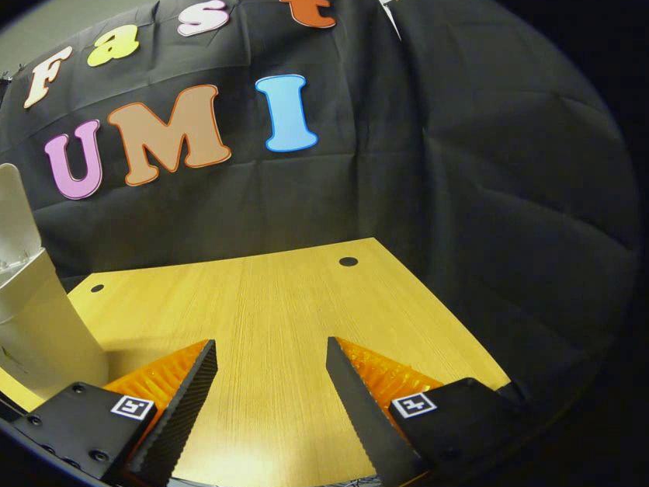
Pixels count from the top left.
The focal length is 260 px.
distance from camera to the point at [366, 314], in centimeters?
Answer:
Roughly 49.1 cm from the viewpoint.
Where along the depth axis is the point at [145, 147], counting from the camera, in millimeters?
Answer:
Approximately 588 mm.
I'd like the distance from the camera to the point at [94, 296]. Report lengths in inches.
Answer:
Around 20.7 in.
